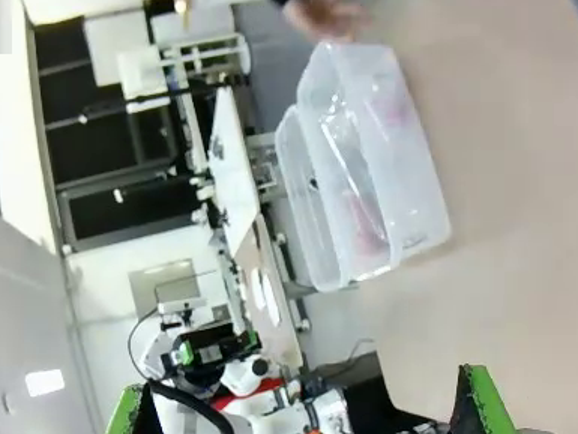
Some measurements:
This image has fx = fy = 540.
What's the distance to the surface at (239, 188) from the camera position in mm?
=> 2483 mm
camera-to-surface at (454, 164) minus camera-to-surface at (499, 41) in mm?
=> 149 mm
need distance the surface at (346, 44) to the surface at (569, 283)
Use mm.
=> 453 mm
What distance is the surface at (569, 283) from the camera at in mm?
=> 499 mm
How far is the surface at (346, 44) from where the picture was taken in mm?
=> 758 mm
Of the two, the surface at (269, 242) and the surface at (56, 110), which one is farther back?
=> The surface at (56, 110)
